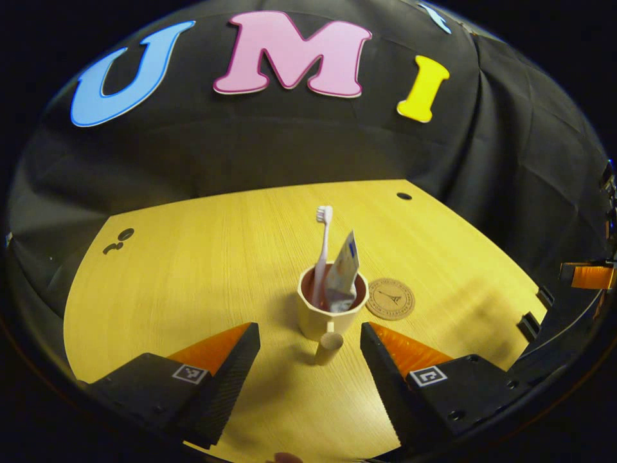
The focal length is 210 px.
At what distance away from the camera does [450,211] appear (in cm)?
58.3

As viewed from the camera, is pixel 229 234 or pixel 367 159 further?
pixel 367 159

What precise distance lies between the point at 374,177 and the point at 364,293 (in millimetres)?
547

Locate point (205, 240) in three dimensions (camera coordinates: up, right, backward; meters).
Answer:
(-0.019, -0.217, -0.395)

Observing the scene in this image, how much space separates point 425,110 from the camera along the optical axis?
0.46 m

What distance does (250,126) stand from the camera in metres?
0.41

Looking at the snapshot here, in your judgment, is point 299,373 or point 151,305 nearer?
point 299,373

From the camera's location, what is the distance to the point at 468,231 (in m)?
0.49

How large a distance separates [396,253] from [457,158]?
64.8 cm

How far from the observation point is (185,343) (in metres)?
0.21

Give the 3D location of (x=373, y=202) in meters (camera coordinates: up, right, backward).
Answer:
(0.098, 0.188, -0.576)

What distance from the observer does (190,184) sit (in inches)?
18.82

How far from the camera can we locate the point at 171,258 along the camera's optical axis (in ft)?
1.12

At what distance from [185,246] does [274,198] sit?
0.28 metres

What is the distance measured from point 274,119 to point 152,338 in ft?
1.78

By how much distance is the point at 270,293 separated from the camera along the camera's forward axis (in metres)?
0.30

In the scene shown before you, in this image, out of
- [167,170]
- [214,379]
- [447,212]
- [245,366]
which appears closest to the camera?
[214,379]

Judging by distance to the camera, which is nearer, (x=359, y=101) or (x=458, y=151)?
(x=359, y=101)

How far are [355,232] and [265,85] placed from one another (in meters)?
0.43

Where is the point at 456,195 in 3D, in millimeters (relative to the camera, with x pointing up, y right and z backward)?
(194, 671, -749)

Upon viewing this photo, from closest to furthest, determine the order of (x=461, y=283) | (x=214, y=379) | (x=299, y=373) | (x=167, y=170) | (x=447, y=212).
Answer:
1. (x=214, y=379)
2. (x=299, y=373)
3. (x=461, y=283)
4. (x=167, y=170)
5. (x=447, y=212)

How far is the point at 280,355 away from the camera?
8.59 inches

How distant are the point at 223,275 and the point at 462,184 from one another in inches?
38.04
